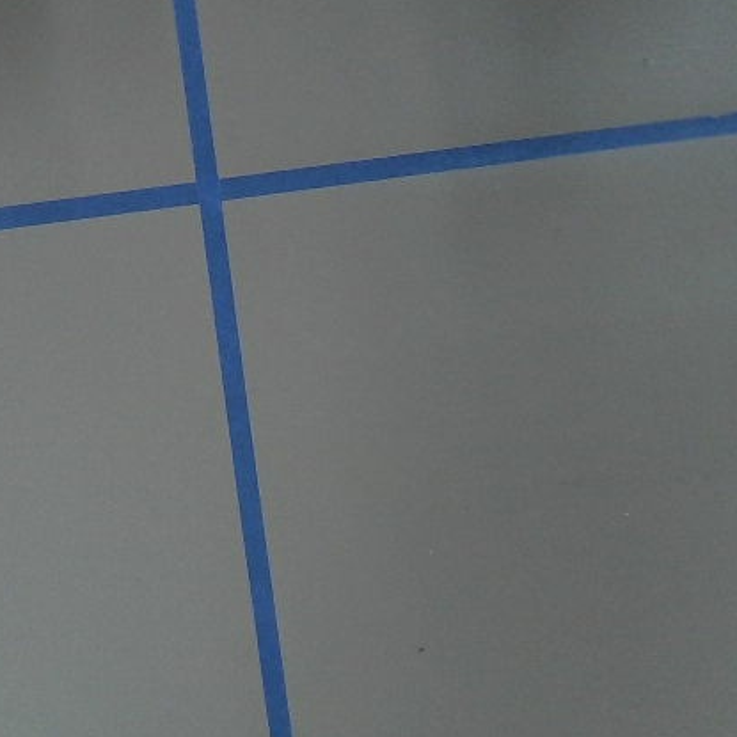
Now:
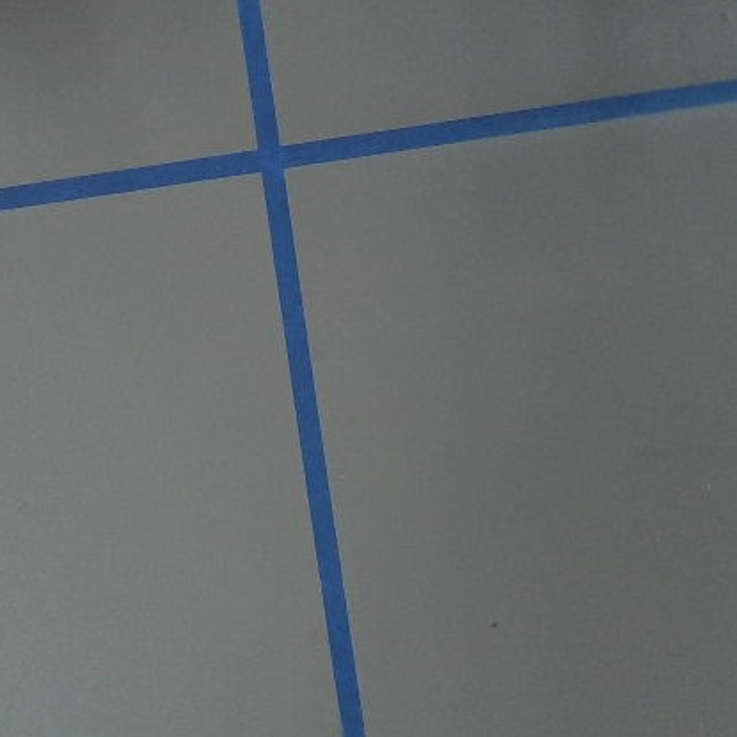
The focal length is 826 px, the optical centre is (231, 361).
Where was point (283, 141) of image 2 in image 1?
[221, 174]
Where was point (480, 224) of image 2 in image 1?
[411, 258]
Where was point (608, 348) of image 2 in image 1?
[534, 380]
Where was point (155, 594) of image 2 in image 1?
[89, 621]
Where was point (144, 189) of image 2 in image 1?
[83, 218]
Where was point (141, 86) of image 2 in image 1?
[80, 116]
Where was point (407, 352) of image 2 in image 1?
[340, 382]
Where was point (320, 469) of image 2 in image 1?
[254, 497]
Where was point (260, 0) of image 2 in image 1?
[199, 36]
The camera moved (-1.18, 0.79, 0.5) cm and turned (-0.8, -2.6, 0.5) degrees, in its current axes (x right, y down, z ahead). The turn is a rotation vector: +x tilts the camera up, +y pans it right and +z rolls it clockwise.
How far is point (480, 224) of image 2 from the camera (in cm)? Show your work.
In image 1: (411, 258)
Lens distortion: small
Without the rotation = (411, 258) rotated by (0.8, 2.6, -0.5) degrees = (450, 243)
Disparity in x = 450 - 480 = -30 px
Pixels from centre = 450 - 231 = 219 px
Depth = (focal length × move right - pixels from centre × move ahead) / disparity = (826 × (-1.18) - 219 × 0.5) / (-30) = (-974.68 - 109.5) / (-30) = -1084.18 / (-30) = 36.1 cm
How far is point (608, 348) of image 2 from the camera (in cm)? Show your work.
In image 1: (534, 380)
Lens distortion: small
Without the rotation = (534, 380) rotated by (0.8, 2.6, -0.5) degrees = (577, 366)
Disparity in x = 577 - 608 = -31 px
Pixels from centre = 577 - 231 = 346 px
Depth = (focal length × move right - pixels from centre × move ahead) / disparity = (826 × (-1.18) - 346 × 0.5) / (-31) = (-974.68 - 173) / (-31) = -1147.68 / (-31) = 37.0 cm
